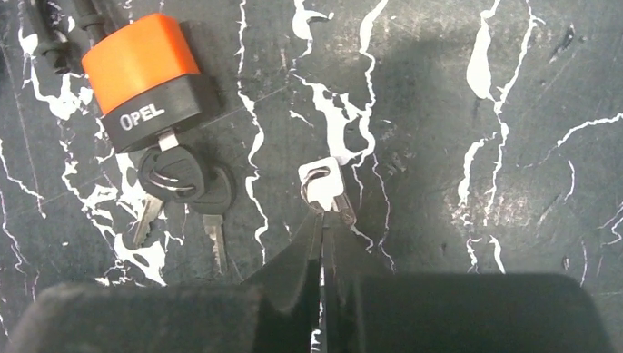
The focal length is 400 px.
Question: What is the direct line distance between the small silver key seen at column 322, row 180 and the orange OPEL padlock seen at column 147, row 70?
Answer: ~79 millimeters

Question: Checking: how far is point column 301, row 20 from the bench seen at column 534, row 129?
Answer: ~98 millimeters

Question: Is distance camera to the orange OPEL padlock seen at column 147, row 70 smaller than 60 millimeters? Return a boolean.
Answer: False

